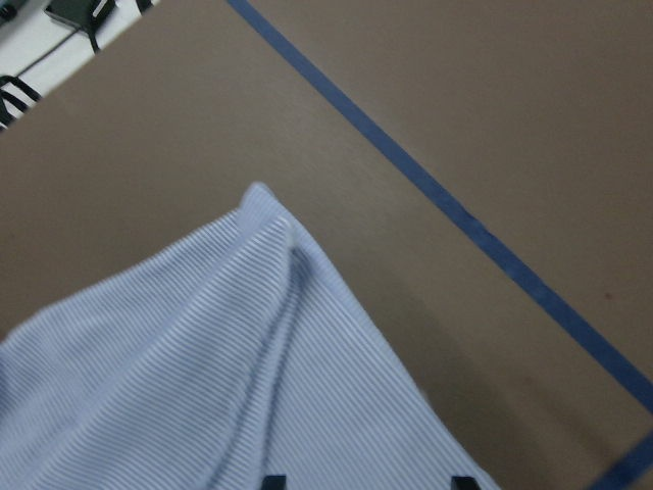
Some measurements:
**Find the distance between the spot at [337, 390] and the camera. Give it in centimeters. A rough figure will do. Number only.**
23

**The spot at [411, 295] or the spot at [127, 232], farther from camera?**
spot at [127, 232]

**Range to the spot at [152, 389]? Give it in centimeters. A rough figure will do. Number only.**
24

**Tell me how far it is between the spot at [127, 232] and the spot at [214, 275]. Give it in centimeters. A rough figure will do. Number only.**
8

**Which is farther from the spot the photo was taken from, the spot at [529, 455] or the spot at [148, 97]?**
spot at [148, 97]

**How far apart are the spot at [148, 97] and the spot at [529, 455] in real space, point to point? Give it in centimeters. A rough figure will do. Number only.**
30

